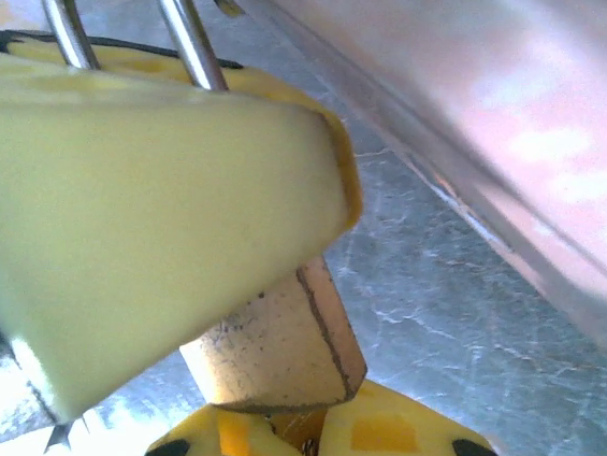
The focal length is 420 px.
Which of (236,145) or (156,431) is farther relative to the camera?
(156,431)

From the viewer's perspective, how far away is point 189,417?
0.233 ft

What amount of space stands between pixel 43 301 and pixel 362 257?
14.5 centimetres

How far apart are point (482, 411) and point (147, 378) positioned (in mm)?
207

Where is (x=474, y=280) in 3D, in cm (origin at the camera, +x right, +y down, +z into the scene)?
(6.0, 1.8, 14.6)

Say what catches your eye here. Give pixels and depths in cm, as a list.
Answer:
- padlock (277,356): 6.1 cm

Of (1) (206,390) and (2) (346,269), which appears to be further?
(2) (346,269)

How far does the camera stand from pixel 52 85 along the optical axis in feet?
0.140

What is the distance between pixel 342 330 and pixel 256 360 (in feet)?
0.044

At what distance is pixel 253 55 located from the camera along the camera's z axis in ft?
0.778

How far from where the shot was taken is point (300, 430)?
0.068 m

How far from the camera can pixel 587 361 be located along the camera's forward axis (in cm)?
12.1

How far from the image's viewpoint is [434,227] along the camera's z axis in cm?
15.7

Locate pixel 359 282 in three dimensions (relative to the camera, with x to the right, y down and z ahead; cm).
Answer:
(2.4, 2.3, 17.6)

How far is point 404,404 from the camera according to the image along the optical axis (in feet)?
0.241

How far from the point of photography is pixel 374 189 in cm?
17.6

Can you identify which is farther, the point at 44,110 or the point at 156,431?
the point at 156,431
